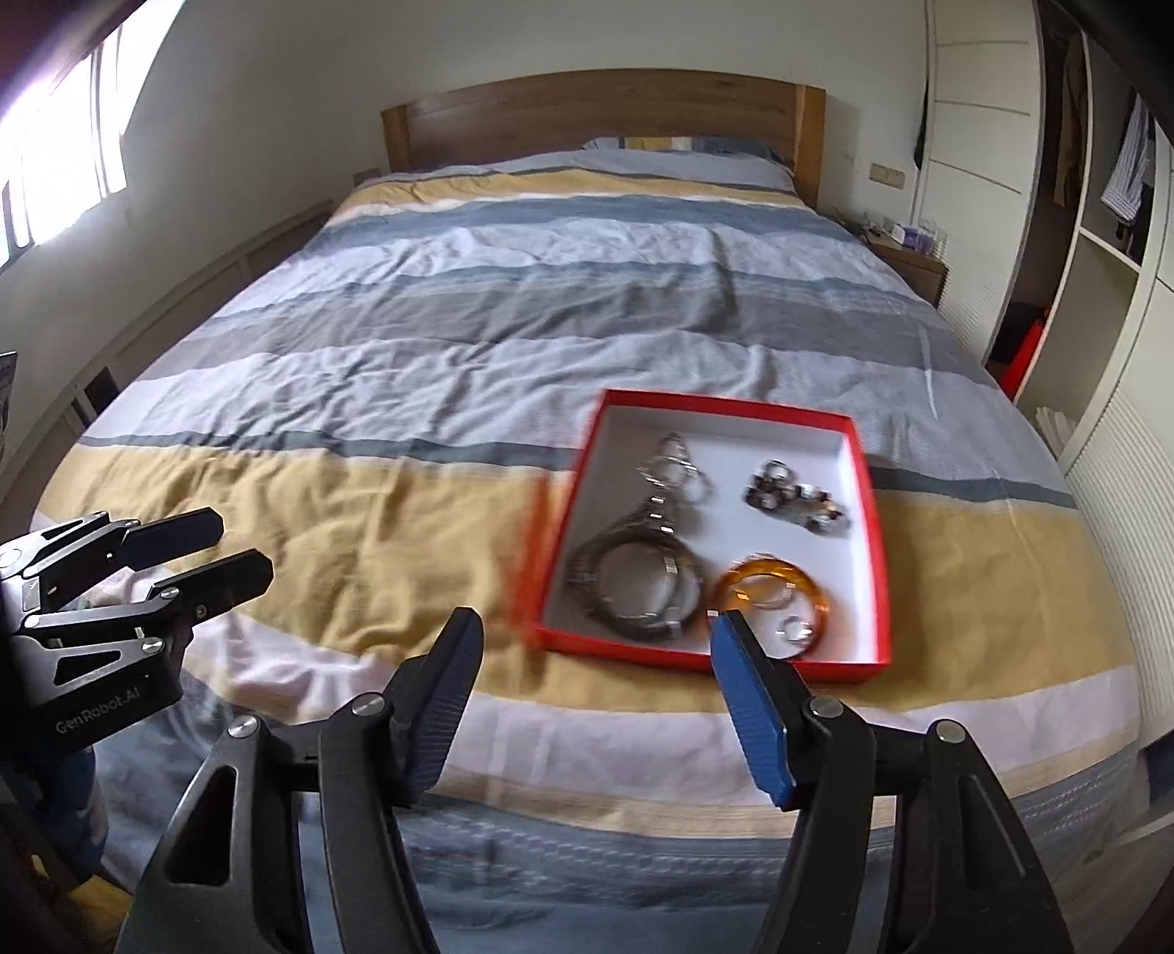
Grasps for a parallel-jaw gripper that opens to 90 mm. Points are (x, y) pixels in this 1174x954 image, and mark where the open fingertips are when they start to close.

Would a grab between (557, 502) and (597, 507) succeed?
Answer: Yes

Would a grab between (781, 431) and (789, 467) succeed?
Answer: No

